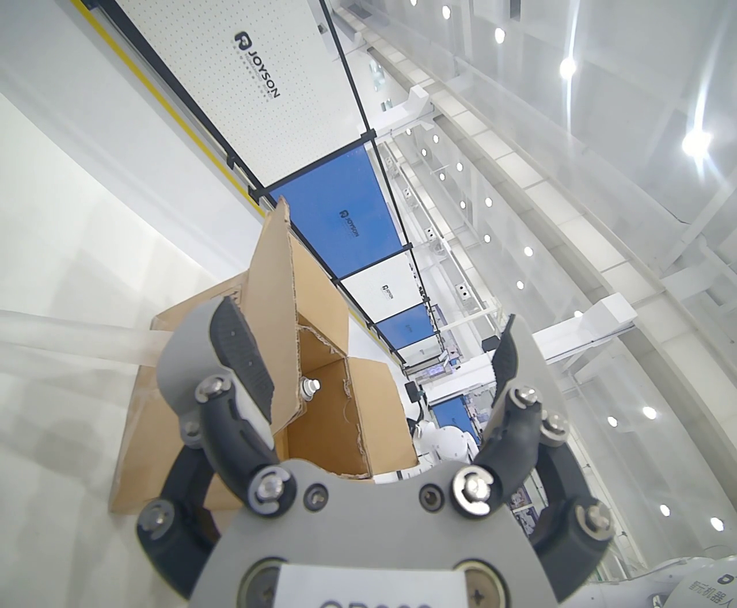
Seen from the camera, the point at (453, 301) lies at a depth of 23 feet.
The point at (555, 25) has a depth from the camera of 13 feet.
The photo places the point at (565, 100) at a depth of 15 feet.
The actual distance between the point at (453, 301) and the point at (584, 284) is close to 9 feet.
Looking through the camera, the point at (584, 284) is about 17 feet away.
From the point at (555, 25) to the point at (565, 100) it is 4 feet.
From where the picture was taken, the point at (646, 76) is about 11 feet away.
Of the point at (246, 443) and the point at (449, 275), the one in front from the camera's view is the point at (246, 443).
